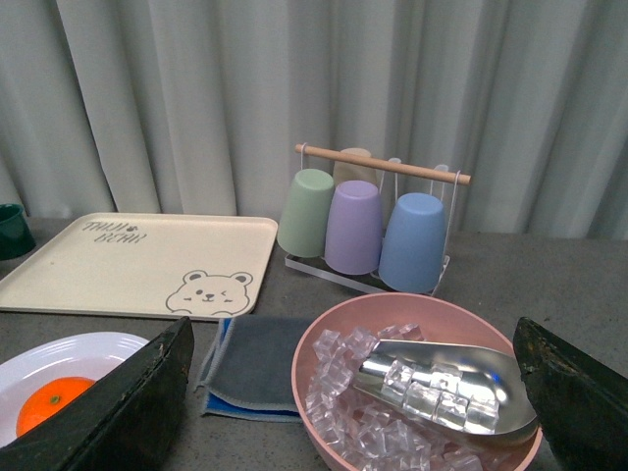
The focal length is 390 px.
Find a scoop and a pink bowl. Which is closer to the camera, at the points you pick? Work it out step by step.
Scoop: at (489, 375), depth: about 31.5 cm
Pink bowl: at (445, 323), depth: about 39.1 cm
Comparison: 31.5 < 39.1
Closer to the camera: scoop
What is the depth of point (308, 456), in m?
0.36
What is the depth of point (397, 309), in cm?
40.5
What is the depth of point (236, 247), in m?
0.67
